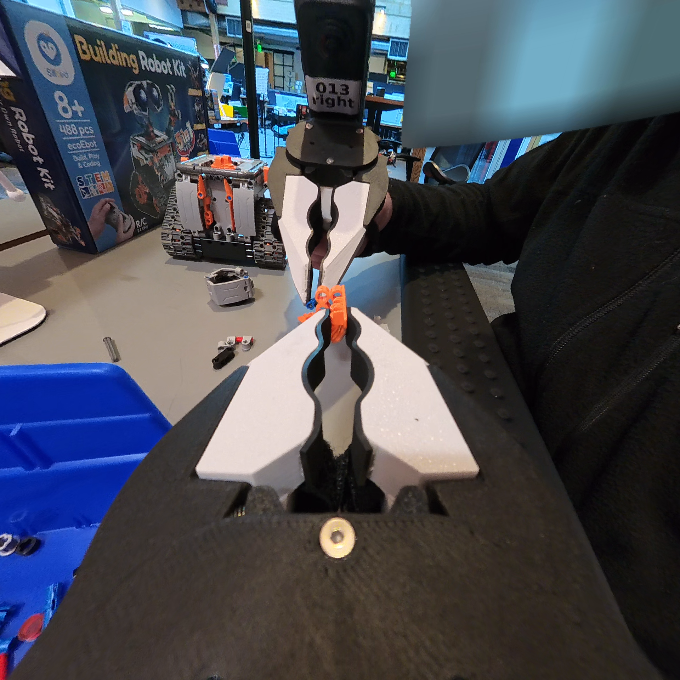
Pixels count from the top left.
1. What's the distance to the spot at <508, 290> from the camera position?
2153 mm
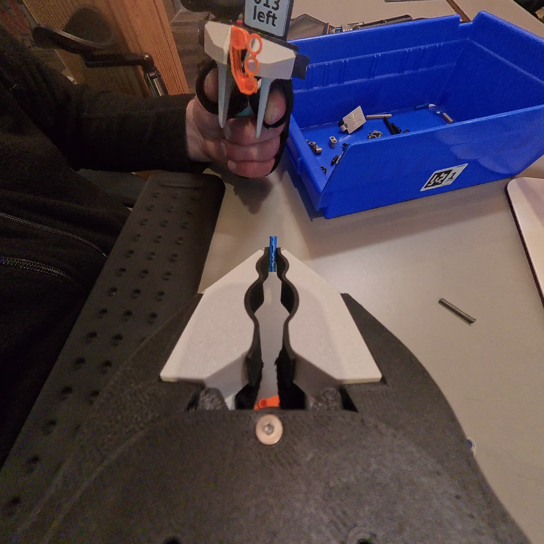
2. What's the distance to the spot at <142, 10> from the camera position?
421 mm
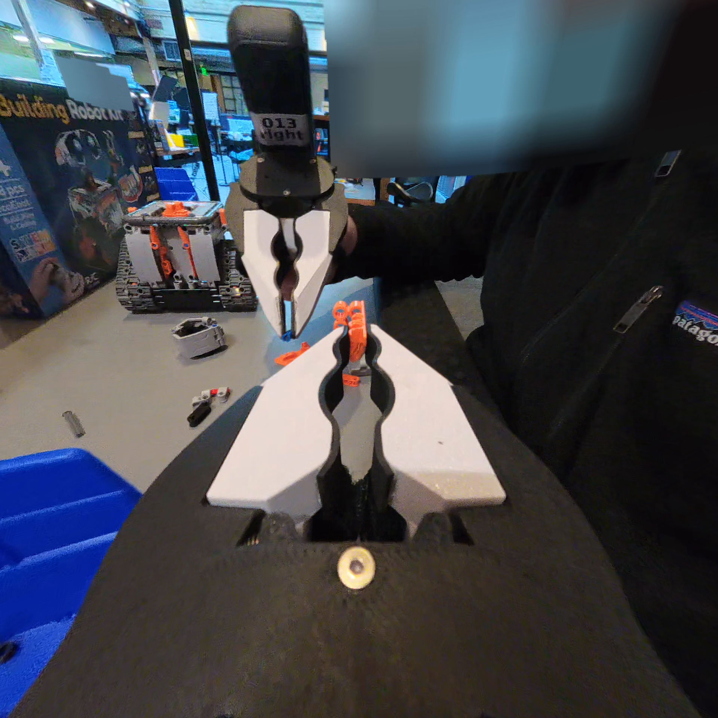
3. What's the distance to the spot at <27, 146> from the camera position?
322 mm
